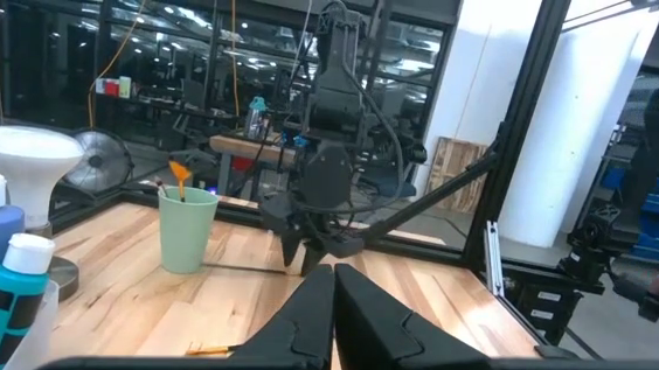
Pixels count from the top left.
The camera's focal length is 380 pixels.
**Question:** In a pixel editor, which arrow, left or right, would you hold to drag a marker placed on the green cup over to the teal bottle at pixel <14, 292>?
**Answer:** left

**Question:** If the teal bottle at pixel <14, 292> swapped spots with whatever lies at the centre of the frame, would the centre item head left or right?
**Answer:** left

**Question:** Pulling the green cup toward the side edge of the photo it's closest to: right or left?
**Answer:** left

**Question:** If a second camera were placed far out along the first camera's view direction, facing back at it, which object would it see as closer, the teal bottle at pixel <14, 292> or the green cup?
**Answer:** the green cup

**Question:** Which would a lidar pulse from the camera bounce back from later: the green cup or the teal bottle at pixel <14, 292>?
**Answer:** the green cup

